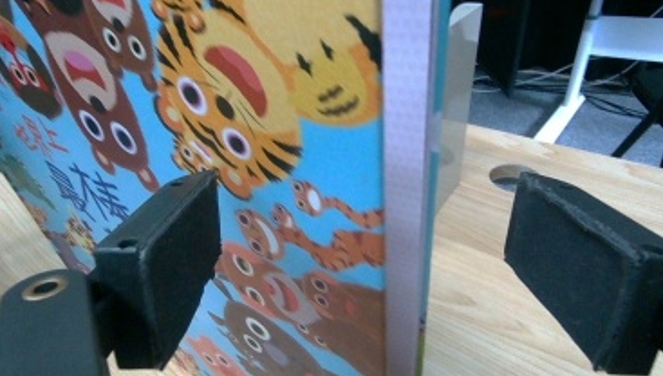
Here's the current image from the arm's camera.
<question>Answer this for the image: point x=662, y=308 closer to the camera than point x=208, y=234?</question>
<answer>yes</answer>
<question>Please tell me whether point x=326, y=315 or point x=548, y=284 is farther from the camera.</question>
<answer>point x=326, y=315</answer>
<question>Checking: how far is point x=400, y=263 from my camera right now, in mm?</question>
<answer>84 mm</answer>
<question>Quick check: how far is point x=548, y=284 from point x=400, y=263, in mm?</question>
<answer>31 mm</answer>
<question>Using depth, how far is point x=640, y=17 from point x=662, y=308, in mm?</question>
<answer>1842 mm</answer>
